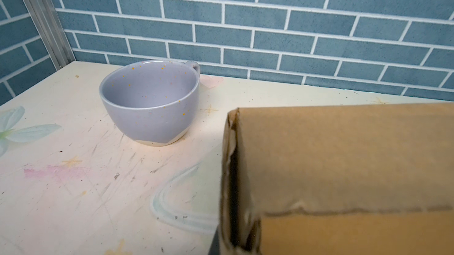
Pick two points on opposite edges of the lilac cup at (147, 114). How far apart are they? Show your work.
Actual size ≈ 12.2 cm
Edges: (146, 144), (150, 60)
Size in pixels = sqrt((150 - 146)^2 + (144 - 60)^2) = 84 px
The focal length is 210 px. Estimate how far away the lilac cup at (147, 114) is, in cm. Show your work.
Depth = focal length * actual size / size in pixels = 210 * 12.2 / 84 = 30.5 cm
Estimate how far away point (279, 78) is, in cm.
47.8
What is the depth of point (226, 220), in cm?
7.8
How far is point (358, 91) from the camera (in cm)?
42.8
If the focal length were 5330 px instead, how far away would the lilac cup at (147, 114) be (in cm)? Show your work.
Depth = focal length * actual size / size in pixels = 5330 * 12.2 / 84 = 774.1 cm
